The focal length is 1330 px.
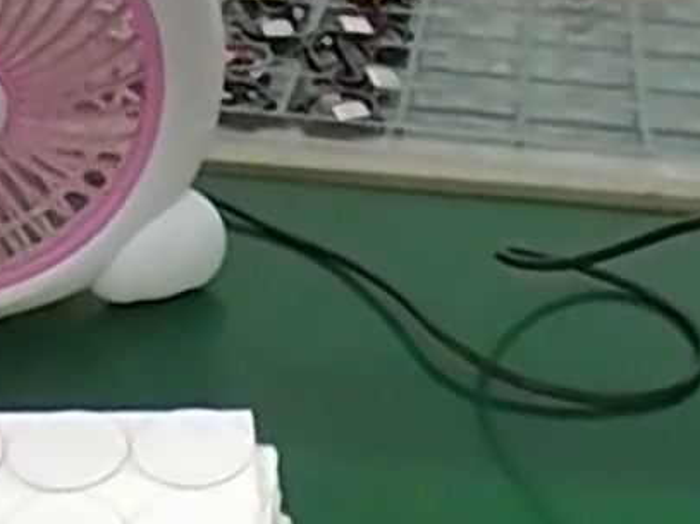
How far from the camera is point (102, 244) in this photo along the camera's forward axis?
2.038 ft

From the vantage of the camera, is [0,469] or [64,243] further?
[64,243]

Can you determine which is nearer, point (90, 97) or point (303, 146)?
point (90, 97)

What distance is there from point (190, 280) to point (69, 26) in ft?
0.48

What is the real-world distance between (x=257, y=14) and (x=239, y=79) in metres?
0.11

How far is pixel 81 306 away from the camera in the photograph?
0.64m

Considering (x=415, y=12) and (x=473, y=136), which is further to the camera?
(x=415, y=12)

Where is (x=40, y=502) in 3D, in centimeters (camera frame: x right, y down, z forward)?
(-11.1, 8.7, 47.1)

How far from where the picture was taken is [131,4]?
0.59 m

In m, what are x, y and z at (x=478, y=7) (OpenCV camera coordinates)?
(0.092, -0.184, 0.972)

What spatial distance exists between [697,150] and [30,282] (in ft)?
1.31

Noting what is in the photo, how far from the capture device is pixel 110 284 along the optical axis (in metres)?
0.64

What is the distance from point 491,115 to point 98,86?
0.29 m

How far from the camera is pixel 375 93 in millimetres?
842

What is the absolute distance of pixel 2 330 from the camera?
622 millimetres

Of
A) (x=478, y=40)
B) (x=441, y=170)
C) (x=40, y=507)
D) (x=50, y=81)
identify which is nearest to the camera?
(x=40, y=507)

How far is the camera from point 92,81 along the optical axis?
598 mm

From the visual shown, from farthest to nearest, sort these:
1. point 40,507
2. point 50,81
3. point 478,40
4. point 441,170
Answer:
point 478,40, point 441,170, point 50,81, point 40,507

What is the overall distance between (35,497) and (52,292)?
0.558ft

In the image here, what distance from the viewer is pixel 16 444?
49.2 cm

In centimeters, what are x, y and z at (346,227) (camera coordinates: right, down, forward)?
(-0.2, -1.9, 73.6)

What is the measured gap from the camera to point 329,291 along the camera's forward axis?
69.2 cm

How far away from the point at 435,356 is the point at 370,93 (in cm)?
22.5
